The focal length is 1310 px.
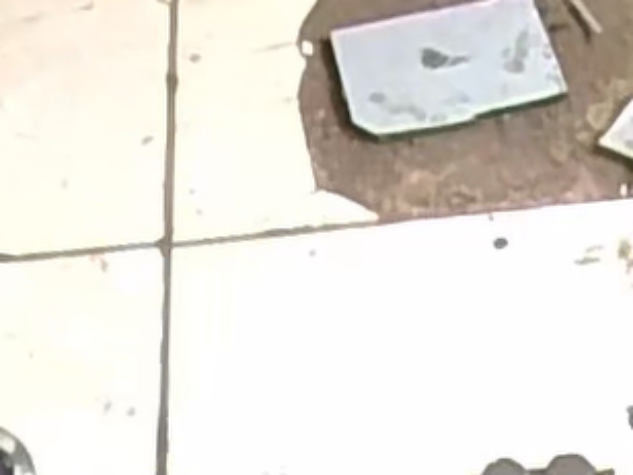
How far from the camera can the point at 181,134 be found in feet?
3.714

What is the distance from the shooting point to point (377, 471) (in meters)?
0.927

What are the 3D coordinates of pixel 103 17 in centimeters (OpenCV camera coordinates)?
(-19.2, -20.0, 122.4)

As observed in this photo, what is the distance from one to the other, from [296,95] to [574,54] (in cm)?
24.5

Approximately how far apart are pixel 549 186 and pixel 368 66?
0.644 ft

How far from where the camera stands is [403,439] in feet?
3.096

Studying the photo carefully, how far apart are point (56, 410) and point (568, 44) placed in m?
0.533

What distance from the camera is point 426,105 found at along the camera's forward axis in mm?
1115

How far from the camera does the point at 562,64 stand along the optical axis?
1127 millimetres

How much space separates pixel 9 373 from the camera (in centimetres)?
100.2

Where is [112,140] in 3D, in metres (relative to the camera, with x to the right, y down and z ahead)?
(-0.173, -0.082, 1.139)

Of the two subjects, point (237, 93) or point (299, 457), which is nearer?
point (299, 457)

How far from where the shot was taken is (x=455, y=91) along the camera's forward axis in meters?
1.119

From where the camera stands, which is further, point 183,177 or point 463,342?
point 183,177

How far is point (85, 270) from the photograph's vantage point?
1065 mm

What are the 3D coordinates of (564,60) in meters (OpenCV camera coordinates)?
(0.216, -0.154, 1.129)

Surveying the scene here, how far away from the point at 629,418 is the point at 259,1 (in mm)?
528

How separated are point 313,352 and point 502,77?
0.303 meters

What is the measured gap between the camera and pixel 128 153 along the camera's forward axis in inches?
44.45

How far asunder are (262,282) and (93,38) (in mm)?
317
